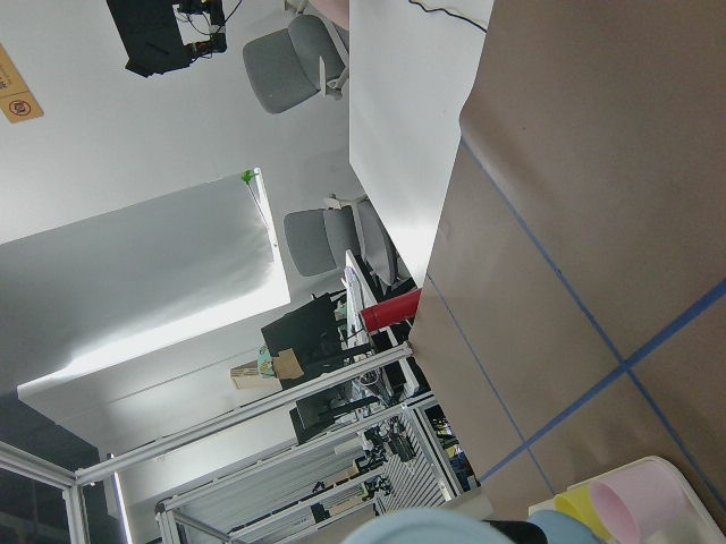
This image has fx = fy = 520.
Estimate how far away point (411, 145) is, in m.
1.264
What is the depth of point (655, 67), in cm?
44.4
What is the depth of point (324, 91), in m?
2.273
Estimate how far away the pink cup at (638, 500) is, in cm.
59.9
